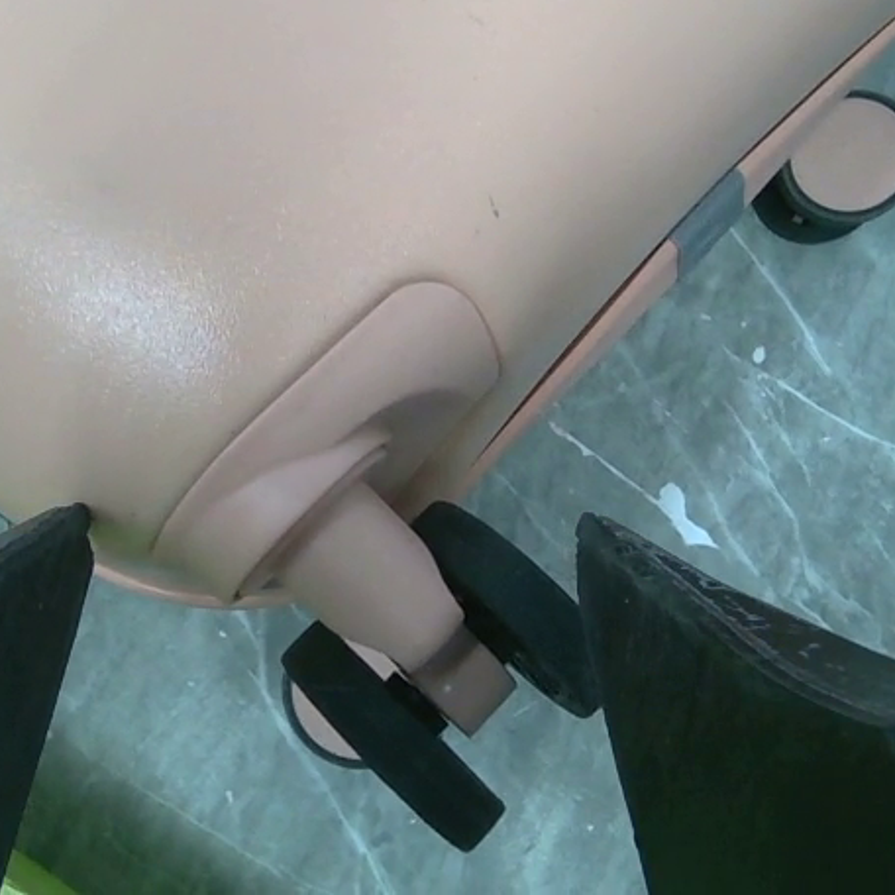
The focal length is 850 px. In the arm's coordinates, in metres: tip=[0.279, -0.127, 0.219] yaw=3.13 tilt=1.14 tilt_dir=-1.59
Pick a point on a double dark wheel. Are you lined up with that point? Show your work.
Double dark wheel: pixel (523, 621)
Spot straight below the gripper: (328, 528)
Offset right in the picture ≈ 0.038 m
Offset up in the picture ≈ -0.015 m
Picture right, in the arm's axes = (cos(yaw), sin(yaw)) = (cos(3.13), sin(3.13)) = (-1.000, 0.012)
Picture up, in the arm's axes = (-sin(yaw), cos(yaw)) = (-0.012, -1.000)
Move = offset right × picture right + offset up × picture up = 0.038 × (-1.000, 0.012) + (-0.015) × (-0.012, -1.000) = (-0.038, 0.015) m
Target = tip + move = (0.279, -0.127) + (-0.038, 0.015) = (0.241, -0.112) m
Distance to move = √((-0.038)² + 0.015²) = 0.041 m
Lined up (within 0.02 m)? 0.041 ≥ 0.02, so no
